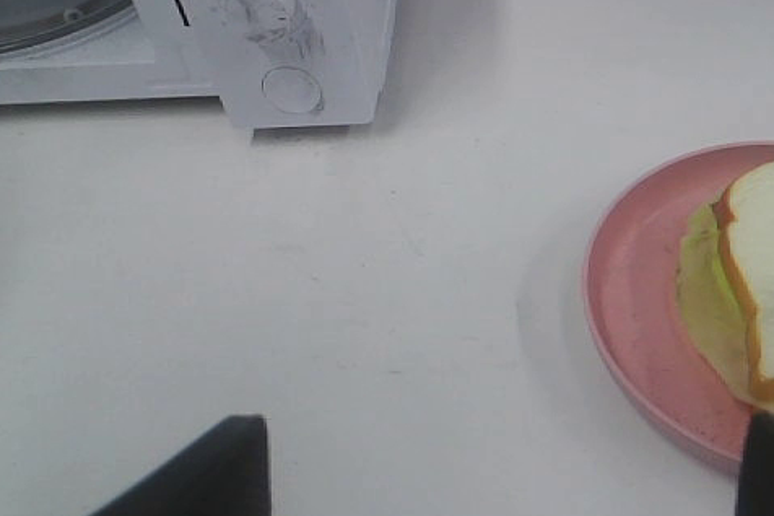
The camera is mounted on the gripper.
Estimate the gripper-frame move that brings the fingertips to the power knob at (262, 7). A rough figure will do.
12 centimetres left; 4 centimetres up; 36 centimetres forward

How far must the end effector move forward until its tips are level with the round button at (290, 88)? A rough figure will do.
about 40 centimetres

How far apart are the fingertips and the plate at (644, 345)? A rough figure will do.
about 30 centimetres

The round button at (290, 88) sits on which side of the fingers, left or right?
left

